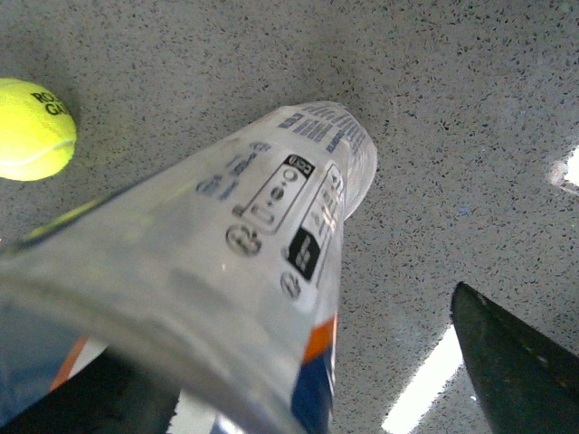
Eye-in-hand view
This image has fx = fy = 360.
camera-nearest of the spot at pixel (x=312, y=193) and the spot at pixel (x=61, y=15)	spot at pixel (x=312, y=193)
shallower of the spot at pixel (x=384, y=51) and the spot at pixel (x=367, y=372)	spot at pixel (x=384, y=51)
larger camera distance the spot at pixel (x=542, y=397) or the spot at pixel (x=355, y=334)	spot at pixel (x=355, y=334)
